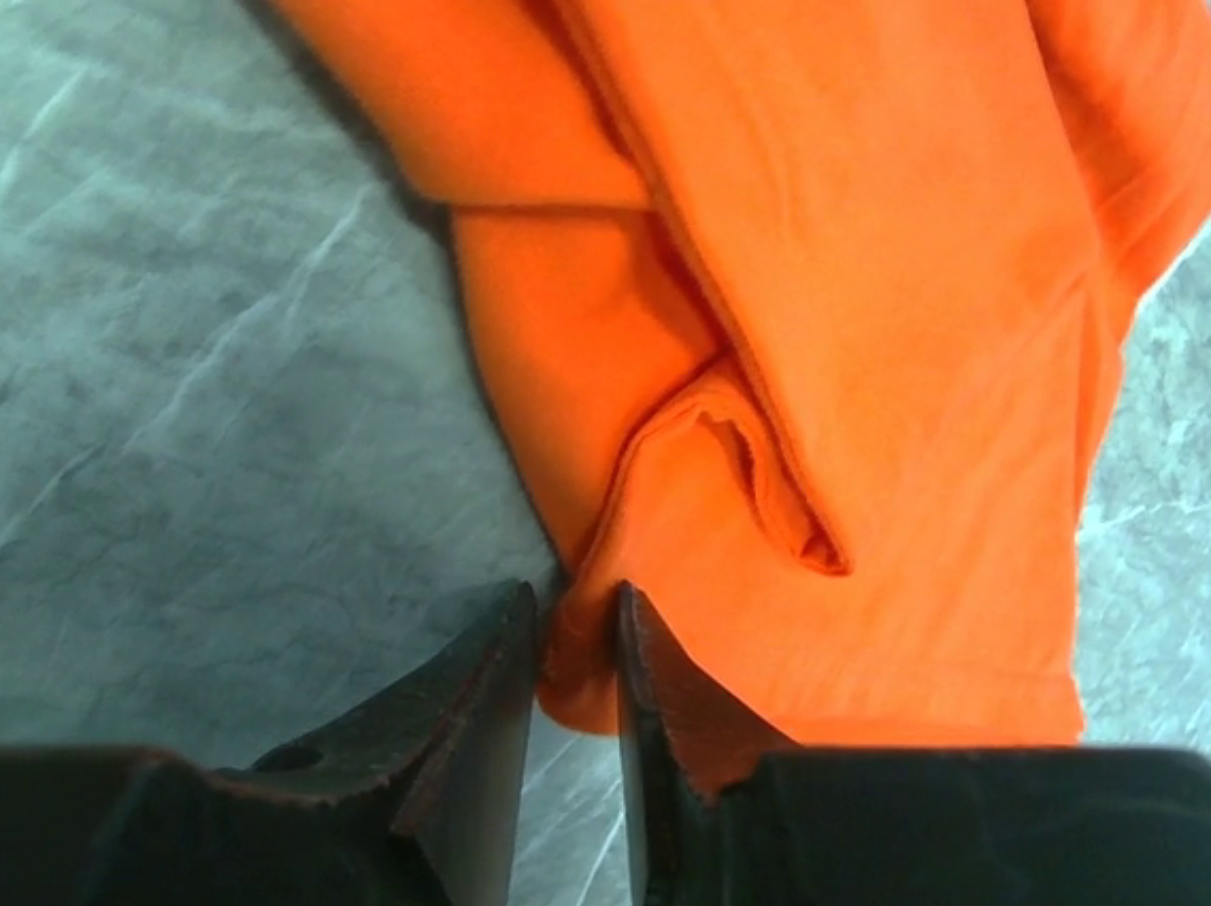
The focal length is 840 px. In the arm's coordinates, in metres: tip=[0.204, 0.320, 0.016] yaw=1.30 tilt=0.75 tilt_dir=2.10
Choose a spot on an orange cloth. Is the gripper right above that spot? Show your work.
Orange cloth: pixel (809, 260)
Spot straight below the gripper: (571, 609)
Gap right in the picture: about 0.042 m
Gap up in the picture: about 0.059 m
Picture right, in the arm's axes = (cos(yaw), sin(yaw)) = (cos(1.30), sin(1.30)) = (0.267, 0.964)
Picture up, in the arm's axes = (-sin(yaw), cos(yaw)) = (-0.964, 0.267)
Move = gap right * picture right + gap up * picture up = 0.042 * (0.267, 0.964) + 0.059 * (-0.964, 0.267) = (-0.046, 0.056) m
New position = tip + move = (0.204, 0.320) + (-0.046, 0.056) = (0.158, 0.376) m
Length of the move = sqrt((-0.046)^2 + 0.056^2) = 0.072 m
Lined up (within 0.02 m)? 0.072 >= 0.02, so no
